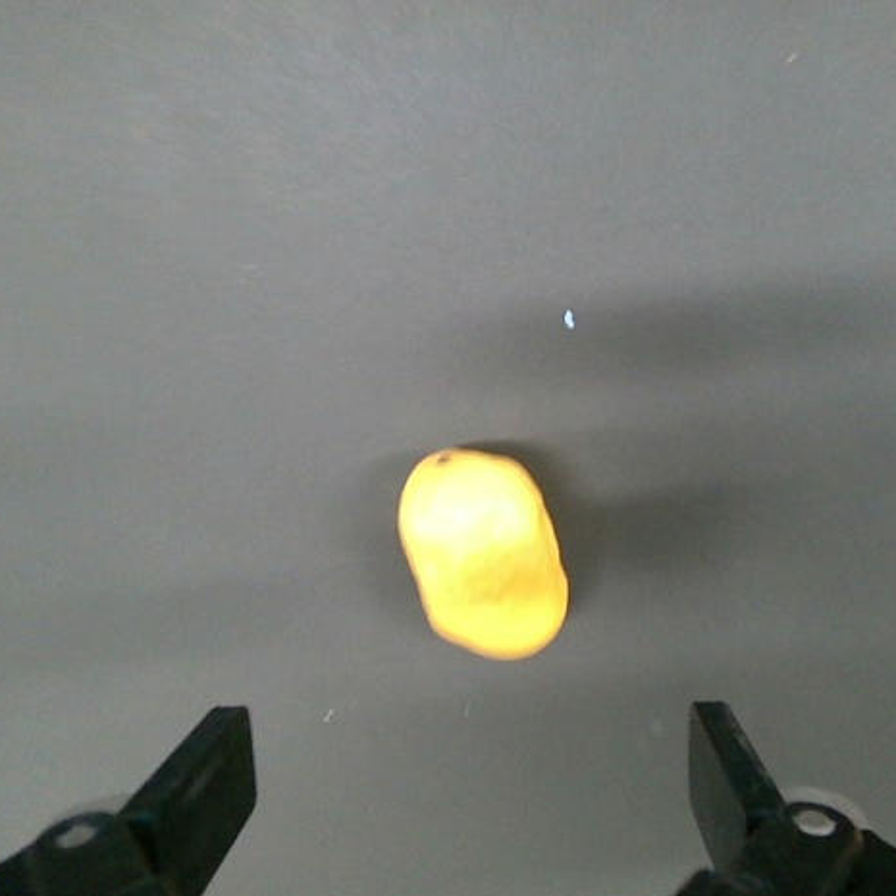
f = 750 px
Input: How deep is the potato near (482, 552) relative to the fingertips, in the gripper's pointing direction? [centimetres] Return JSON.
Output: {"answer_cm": 10.9}
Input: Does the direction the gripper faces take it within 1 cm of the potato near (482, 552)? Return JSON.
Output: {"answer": false}
